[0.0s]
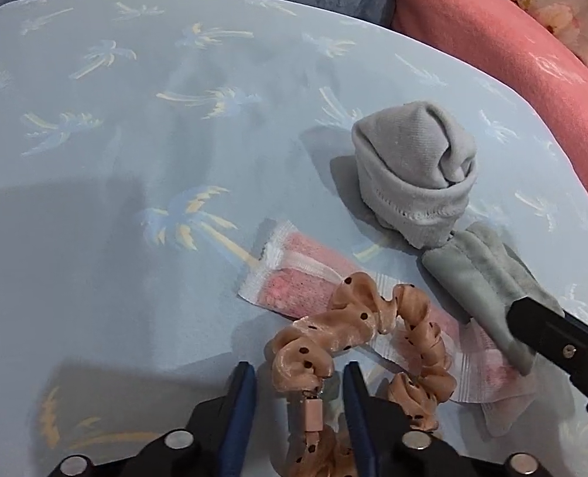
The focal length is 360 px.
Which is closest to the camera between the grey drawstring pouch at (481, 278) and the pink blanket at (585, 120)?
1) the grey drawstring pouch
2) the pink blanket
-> 1) the grey drawstring pouch
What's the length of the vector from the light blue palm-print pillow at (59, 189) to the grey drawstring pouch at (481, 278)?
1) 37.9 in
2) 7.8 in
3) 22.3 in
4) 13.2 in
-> 2) 7.8 in
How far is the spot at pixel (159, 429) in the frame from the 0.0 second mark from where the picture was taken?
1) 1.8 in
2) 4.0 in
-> 2) 4.0 in
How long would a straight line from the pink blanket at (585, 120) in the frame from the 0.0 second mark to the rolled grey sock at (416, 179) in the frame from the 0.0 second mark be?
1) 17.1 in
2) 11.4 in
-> 1) 17.1 in
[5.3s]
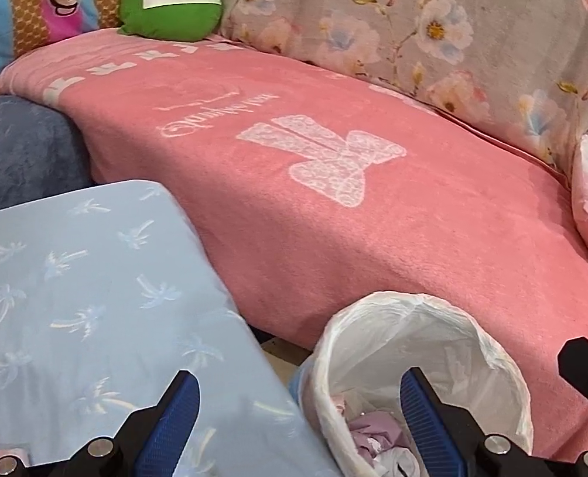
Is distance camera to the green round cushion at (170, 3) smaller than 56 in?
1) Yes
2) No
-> 1) Yes
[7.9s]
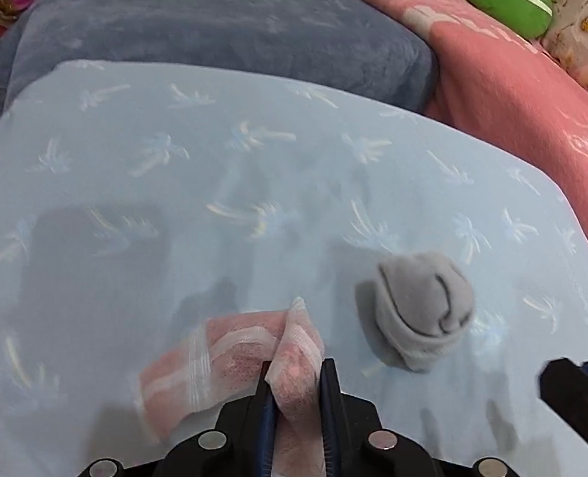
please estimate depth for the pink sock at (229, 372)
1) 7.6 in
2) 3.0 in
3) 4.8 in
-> 3) 4.8 in
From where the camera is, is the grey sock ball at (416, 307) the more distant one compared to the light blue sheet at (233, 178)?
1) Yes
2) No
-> 2) No
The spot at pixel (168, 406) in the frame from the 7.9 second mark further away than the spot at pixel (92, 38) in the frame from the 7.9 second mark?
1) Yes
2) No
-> 2) No
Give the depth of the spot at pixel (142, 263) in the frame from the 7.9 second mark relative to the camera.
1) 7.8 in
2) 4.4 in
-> 1) 7.8 in
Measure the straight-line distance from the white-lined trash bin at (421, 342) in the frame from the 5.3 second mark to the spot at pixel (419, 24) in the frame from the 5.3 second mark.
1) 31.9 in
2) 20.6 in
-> 1) 31.9 in
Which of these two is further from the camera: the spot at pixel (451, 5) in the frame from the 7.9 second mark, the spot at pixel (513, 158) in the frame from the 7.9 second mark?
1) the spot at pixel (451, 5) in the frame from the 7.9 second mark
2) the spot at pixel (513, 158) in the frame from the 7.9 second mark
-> 1) the spot at pixel (451, 5) in the frame from the 7.9 second mark
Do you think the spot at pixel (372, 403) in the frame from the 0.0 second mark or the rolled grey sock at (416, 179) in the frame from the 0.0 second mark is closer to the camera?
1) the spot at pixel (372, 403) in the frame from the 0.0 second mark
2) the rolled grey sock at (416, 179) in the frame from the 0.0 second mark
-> 1) the spot at pixel (372, 403) in the frame from the 0.0 second mark
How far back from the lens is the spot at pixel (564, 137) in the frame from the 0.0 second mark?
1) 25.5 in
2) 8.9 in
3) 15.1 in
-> 3) 15.1 in
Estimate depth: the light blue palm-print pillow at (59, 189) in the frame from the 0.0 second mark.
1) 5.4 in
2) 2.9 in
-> 1) 5.4 in
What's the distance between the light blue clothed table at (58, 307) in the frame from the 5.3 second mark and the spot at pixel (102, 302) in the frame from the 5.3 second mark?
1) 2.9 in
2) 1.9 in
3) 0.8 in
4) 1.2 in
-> 2) 1.9 in
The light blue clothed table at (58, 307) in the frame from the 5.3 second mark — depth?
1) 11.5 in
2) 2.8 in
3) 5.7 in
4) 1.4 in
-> 1) 11.5 in
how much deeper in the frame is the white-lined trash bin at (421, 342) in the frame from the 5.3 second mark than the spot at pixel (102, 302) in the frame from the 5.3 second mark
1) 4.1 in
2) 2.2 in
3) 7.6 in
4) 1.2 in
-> 1) 4.1 in
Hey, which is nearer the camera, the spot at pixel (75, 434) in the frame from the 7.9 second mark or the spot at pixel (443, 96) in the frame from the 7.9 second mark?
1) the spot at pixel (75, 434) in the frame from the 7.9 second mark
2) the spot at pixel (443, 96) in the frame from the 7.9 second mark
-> 1) the spot at pixel (75, 434) in the frame from the 7.9 second mark
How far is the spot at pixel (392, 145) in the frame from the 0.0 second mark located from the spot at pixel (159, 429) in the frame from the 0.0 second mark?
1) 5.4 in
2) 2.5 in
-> 1) 5.4 in
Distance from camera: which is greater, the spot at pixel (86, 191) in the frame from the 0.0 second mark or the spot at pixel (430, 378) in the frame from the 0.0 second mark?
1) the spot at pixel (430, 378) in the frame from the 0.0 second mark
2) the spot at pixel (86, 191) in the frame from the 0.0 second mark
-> 2) the spot at pixel (86, 191) in the frame from the 0.0 second mark
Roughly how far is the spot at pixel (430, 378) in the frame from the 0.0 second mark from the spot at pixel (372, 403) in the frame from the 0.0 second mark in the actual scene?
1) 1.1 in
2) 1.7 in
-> 2) 1.7 in
